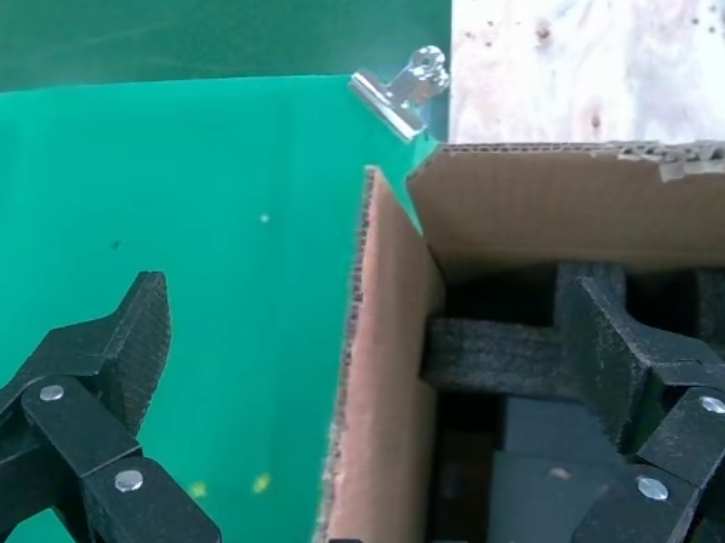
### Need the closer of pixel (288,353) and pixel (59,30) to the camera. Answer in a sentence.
Pixel (288,353) and pixel (59,30) differ in depth, and the closer of them is pixel (288,353).

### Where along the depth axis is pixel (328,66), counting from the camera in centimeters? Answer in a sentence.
From the viewpoint of this photo, pixel (328,66) is 52.0 centimeters away.

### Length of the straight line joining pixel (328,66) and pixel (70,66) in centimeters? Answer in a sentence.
Measured in 3D, the distance from pixel (328,66) to pixel (70,66) is 26.0 centimeters.

